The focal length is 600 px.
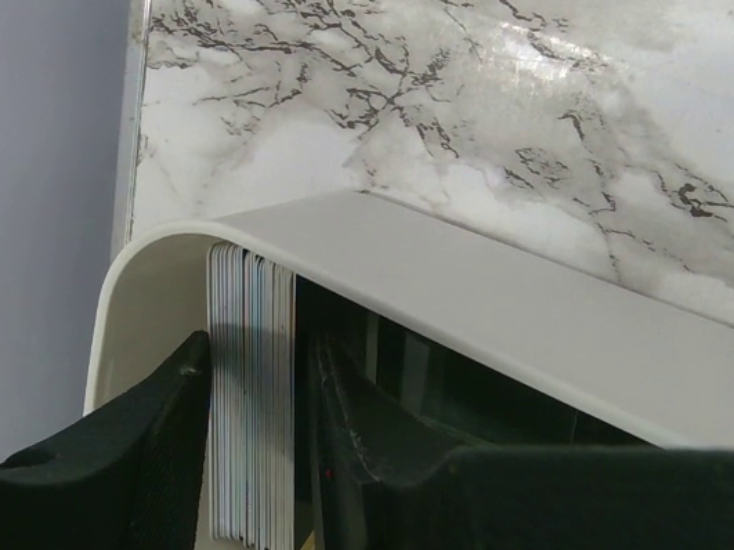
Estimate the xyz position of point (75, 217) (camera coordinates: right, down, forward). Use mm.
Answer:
(-129, -25, 250)

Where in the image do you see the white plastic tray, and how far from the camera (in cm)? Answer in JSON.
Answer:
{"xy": [528, 306], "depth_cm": 12.8}

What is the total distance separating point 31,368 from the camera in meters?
0.255

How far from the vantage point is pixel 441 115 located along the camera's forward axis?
0.174 meters

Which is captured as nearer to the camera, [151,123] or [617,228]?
[617,228]

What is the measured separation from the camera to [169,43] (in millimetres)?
201

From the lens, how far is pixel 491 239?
0.177 m

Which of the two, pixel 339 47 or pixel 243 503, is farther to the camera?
pixel 339 47

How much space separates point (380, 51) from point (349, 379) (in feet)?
0.354

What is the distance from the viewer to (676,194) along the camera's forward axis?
6.21 inches

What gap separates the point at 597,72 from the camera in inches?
6.20

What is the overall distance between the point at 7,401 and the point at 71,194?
98 millimetres

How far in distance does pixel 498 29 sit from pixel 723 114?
57 millimetres

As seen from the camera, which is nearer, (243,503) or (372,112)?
(243,503)

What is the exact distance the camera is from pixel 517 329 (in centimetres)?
11.4

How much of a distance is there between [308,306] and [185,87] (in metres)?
0.112

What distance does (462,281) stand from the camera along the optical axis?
0.427 ft

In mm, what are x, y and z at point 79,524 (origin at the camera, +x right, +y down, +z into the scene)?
(-24, 21, 48)
